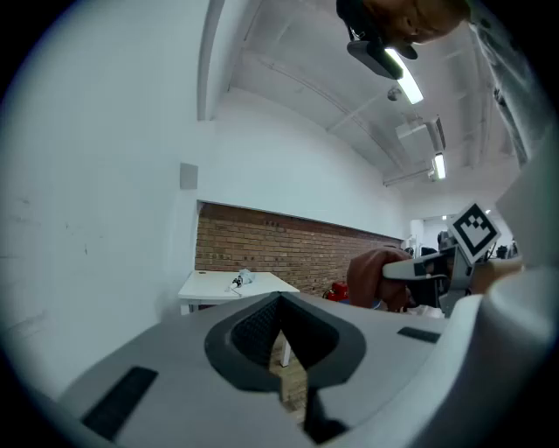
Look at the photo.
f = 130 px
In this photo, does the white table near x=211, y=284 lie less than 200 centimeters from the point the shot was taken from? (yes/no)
yes
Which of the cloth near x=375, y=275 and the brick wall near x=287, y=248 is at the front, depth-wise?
the cloth
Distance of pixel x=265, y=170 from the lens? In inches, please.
57.7 inches
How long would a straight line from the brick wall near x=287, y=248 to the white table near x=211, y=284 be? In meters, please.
1.009 meters
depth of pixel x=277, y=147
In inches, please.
62.0 inches
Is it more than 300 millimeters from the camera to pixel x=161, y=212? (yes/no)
yes
